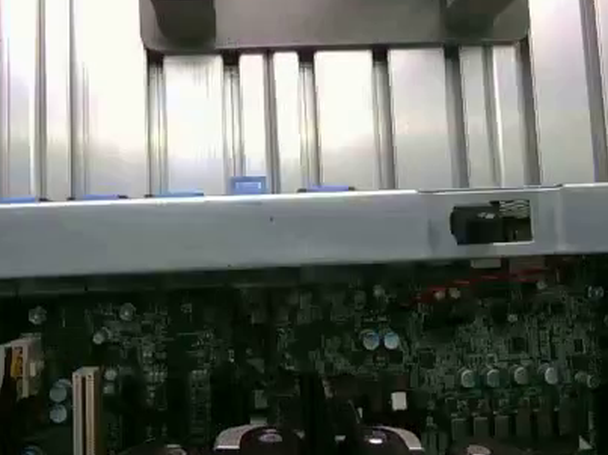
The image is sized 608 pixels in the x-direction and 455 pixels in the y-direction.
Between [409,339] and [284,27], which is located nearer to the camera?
[409,339]

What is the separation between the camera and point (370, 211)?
14.1 cm

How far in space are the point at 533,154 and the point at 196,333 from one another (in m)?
0.20

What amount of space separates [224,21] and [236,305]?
0.15 m

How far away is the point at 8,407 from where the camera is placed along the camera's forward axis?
221 mm

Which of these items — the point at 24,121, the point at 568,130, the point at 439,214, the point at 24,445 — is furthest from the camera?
the point at 568,130

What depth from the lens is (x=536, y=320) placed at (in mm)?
299

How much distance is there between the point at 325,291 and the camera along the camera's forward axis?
289mm

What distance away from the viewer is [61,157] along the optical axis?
29.9 cm

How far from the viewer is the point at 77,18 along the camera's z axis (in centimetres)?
30.7

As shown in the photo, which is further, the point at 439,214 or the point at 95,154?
the point at 95,154

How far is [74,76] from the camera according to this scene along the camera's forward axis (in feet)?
1.00

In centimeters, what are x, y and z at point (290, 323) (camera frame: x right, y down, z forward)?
(-0.7, 4.6, 28.6)

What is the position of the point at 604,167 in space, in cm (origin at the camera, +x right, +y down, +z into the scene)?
(16.3, -3.3, 32.9)

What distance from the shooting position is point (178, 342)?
27.9cm

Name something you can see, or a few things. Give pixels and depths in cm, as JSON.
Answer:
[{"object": "case wall", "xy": [171, 229], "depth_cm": 13.5}, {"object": "motherboard", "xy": [293, 342], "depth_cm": 28.5}]

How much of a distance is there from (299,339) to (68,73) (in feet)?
0.60

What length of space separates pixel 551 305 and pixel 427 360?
0.07 meters
